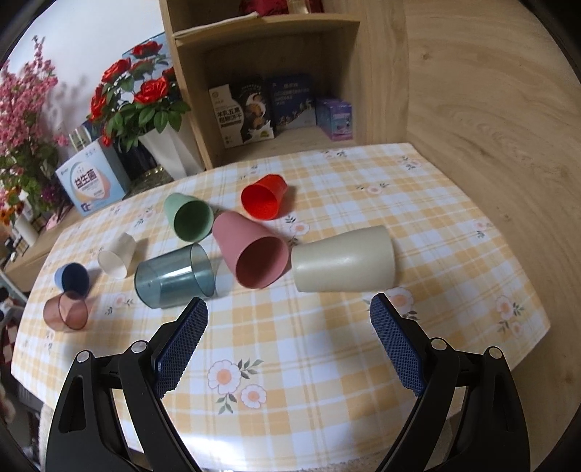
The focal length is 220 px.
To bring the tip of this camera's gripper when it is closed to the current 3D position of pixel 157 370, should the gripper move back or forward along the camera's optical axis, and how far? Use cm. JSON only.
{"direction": "back", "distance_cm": 6.8}

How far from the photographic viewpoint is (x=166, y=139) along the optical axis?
454 mm

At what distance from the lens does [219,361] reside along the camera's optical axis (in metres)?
0.213

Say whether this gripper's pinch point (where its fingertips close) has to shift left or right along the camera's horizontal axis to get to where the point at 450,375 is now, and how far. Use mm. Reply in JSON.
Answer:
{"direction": "right", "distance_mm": 54}

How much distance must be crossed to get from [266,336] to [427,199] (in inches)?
13.95

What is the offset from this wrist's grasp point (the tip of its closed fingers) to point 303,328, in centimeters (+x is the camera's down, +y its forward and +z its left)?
(5.9, 10.1, -1.6)

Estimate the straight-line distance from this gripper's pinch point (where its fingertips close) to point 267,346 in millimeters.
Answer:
121

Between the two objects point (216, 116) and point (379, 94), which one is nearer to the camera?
point (379, 94)

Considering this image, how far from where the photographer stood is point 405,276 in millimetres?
254

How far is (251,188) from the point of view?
346mm

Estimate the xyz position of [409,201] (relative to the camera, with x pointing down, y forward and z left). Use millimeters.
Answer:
(-70, 352, -217)

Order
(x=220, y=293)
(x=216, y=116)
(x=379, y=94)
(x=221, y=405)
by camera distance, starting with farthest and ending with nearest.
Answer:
(x=216, y=116), (x=379, y=94), (x=220, y=293), (x=221, y=405)

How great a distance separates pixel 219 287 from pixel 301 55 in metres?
0.800

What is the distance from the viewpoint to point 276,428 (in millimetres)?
156

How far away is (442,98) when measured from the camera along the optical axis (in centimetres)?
32.0

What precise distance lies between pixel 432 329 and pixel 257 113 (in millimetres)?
711

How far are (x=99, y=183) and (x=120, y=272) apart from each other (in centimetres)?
49.8

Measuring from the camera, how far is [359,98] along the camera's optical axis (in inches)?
18.77

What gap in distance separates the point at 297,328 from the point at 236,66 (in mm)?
824

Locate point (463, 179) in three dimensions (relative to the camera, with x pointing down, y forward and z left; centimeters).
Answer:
(-12.7, 34.7, -36.7)

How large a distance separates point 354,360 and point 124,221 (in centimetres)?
56.4

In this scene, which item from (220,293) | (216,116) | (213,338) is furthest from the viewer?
(216,116)

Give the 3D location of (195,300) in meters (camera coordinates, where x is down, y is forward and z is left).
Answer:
(0.030, 0.102, 0.045)

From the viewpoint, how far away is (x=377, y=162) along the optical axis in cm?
45.9

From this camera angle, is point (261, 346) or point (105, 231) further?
point (105, 231)

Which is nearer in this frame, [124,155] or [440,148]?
[440,148]

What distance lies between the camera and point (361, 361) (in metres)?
0.193
